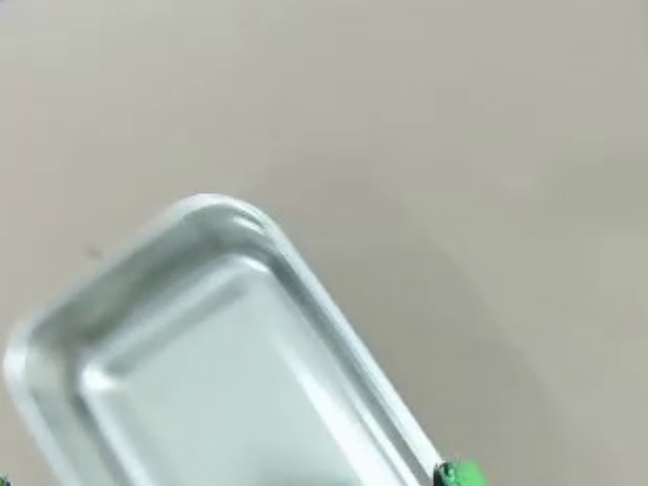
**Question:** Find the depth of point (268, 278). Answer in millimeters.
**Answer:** 348

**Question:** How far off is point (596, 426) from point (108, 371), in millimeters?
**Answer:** 229

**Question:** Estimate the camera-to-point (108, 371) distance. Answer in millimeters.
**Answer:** 348

